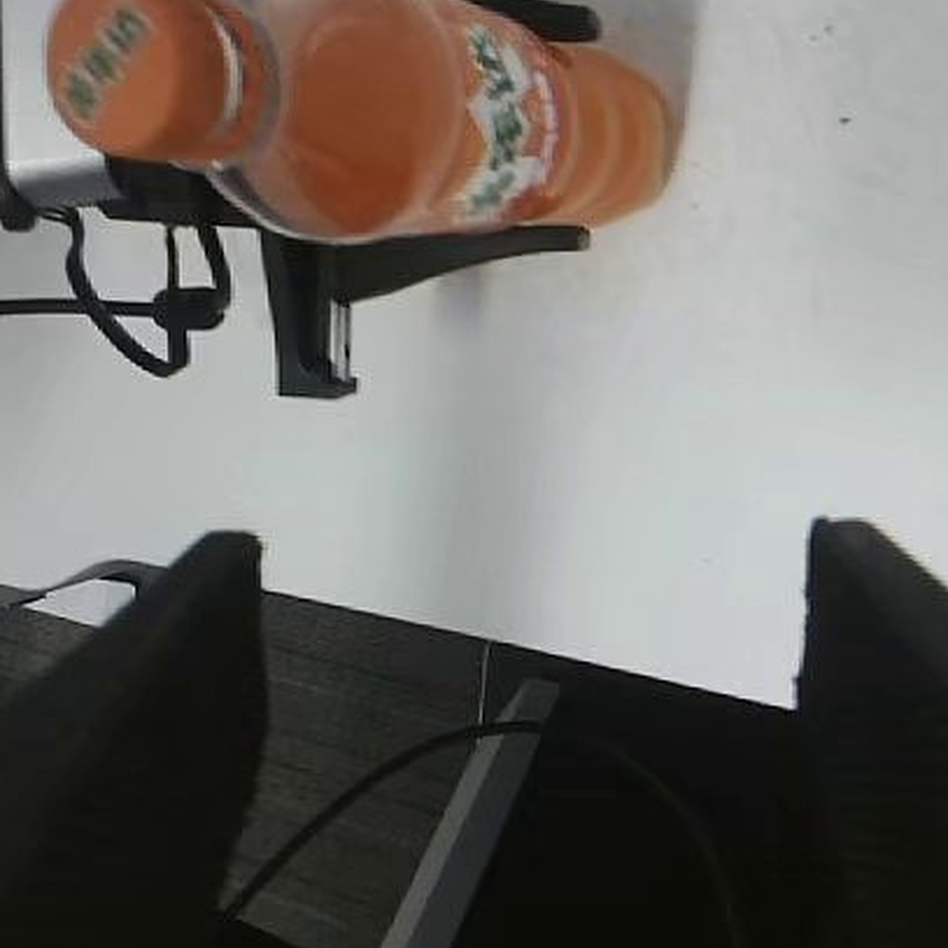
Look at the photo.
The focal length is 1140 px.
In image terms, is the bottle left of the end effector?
yes
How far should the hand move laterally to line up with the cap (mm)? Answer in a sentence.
That's 59 mm left.
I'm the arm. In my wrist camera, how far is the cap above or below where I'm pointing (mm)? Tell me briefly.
Should be 40 mm up.
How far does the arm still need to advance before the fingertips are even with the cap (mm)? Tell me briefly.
Close to 94 mm.
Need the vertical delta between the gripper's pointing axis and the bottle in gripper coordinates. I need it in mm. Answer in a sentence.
Offset is 30 mm up.
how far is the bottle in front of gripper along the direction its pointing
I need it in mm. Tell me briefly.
Looks like 125 mm.
